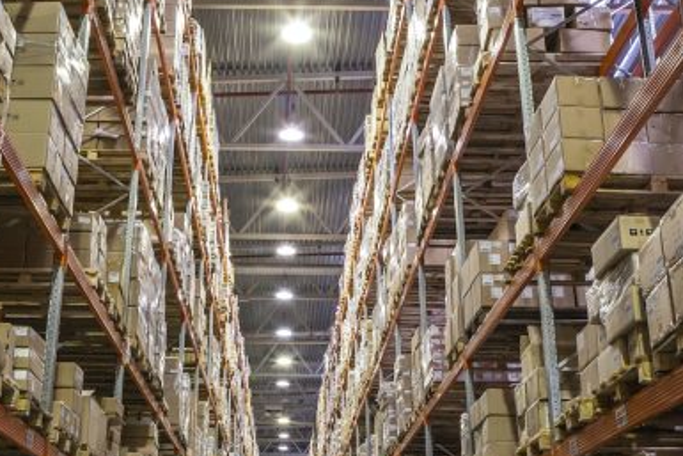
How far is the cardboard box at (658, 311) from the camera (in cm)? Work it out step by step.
Endpoints: (666, 276), (652, 346)
Actual size ≈ 31.7 cm
Size in the image = sqrt((666 - 652)^2 + (346 - 276)^2) = 71 px
Focal length ≈ 870 px
Depth = focal length * actual size / size in the image = 870 * 31.7 / 71 = 388.4 cm
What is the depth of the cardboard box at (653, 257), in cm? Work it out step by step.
Endpoints: (661, 221), (644, 293)
Actual size ≈ 34.5 cm
Size in the image = sqrt((661 - 644)^2 + (293 - 221)^2) = 74 px
Depth = focal length * actual size / size in the image = 870 * 34.5 / 74 = 405.6 cm
